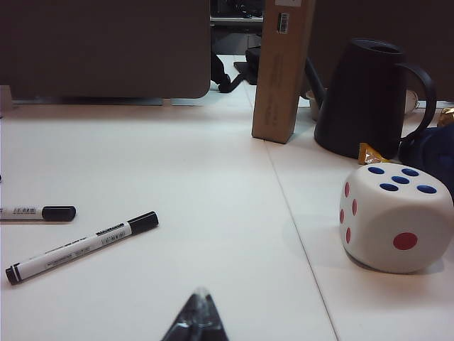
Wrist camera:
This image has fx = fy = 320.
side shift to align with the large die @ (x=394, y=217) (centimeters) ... right by 15
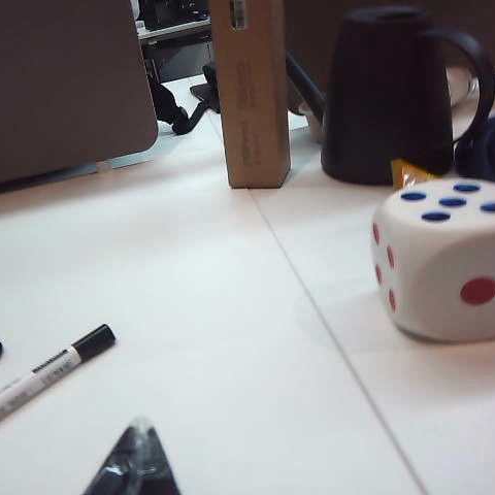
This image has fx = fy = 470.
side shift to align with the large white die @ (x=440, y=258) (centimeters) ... right by 15
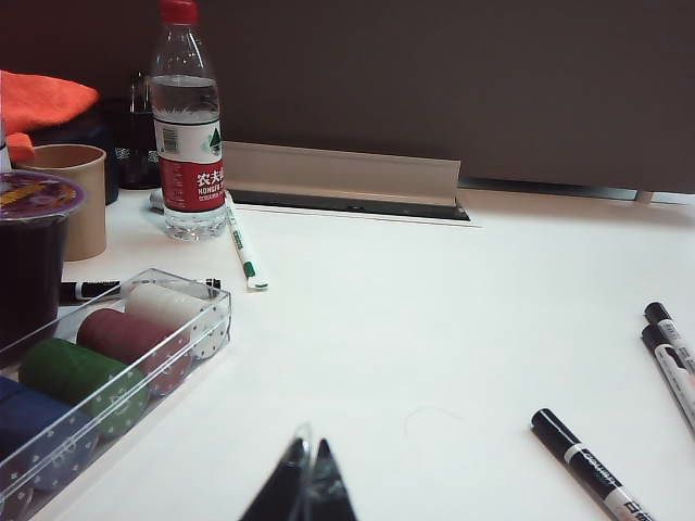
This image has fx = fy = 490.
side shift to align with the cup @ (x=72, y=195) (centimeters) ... left by 18
